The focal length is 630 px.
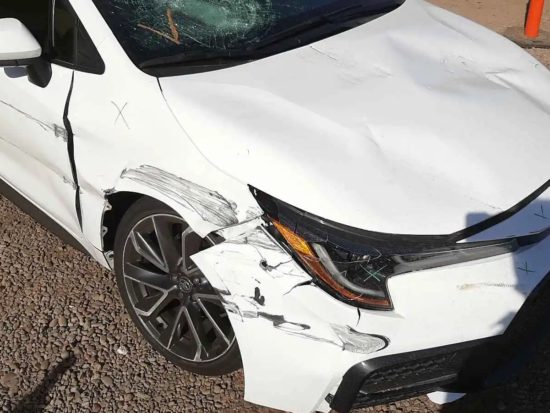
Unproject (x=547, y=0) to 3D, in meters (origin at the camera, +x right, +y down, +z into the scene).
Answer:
(2.96, -2.24, 6.70)

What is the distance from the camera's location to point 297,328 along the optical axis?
192cm

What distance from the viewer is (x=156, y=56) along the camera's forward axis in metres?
2.30

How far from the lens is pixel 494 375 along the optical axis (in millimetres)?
2037

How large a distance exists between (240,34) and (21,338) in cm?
160

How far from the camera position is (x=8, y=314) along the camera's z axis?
290 centimetres

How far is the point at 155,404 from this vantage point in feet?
8.07

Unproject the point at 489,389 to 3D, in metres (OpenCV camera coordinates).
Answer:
(0.79, 0.67, 2.33)

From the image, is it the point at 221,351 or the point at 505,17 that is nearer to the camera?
the point at 221,351

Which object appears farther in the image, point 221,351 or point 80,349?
point 80,349

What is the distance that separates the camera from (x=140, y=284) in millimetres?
2541

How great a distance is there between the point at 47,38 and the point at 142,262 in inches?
37.9

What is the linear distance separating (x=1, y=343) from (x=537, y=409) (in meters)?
2.19

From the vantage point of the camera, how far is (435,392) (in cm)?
210

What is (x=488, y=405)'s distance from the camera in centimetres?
239

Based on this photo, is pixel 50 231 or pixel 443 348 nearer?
pixel 443 348

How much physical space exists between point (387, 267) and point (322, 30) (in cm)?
117

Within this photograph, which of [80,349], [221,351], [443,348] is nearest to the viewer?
[443,348]

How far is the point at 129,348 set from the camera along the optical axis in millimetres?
2700

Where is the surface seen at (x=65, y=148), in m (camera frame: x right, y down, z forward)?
(-0.81, -0.23, 2.44)

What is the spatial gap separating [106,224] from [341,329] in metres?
1.09

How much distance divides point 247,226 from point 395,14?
4.80 feet

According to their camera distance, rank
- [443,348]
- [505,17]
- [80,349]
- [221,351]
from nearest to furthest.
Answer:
[443,348], [221,351], [80,349], [505,17]
